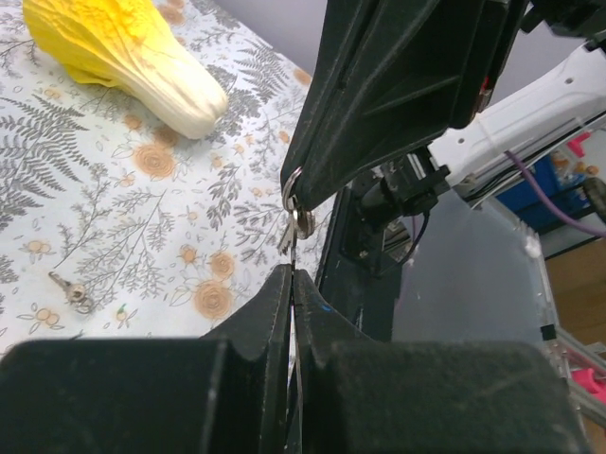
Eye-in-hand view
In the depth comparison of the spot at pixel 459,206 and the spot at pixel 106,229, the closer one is the spot at pixel 106,229.
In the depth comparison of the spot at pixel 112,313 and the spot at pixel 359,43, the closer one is the spot at pixel 359,43.
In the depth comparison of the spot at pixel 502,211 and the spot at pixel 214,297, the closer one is the spot at pixel 214,297.
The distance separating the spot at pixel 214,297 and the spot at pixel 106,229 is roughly 5 inches.
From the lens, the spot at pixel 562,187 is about 90 inches away.
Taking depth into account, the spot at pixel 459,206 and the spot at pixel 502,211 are 8 inches apart.
